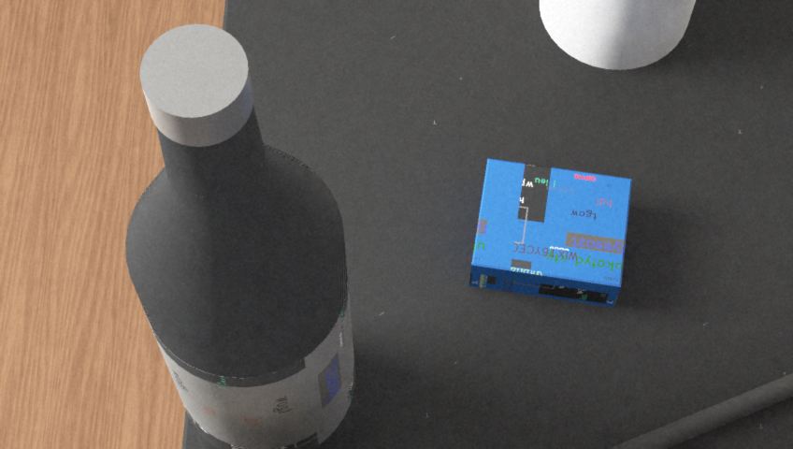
Q1. How much farther into the scene does the box at (551, 233) lie than the bottle at (239, 260)?
a: 53.3 centimetres
b: 21.6 centimetres
c: 83.6 centimetres
d: 33.9 centimetres
A1. b

Q2. the camera and the point at (135, 323) more than 130 centimetres apart?
a: No
b: Yes
A2. b

Q3. depth of the point at (309, 241)
a: 94.7 centimetres
b: 49.3 centimetres
c: 181.9 centimetres
d: 349.4 centimetres
A3. b

Q4. The point at (197, 217) closer than the point at (656, 447)?
a: No
b: Yes
A4. b

Q5. distance from camera to the point at (517, 195)?
a: 144.5 centimetres
b: 70.0 centimetres
c: 616.7 centimetres
d: 298.5 centimetres
A5. b

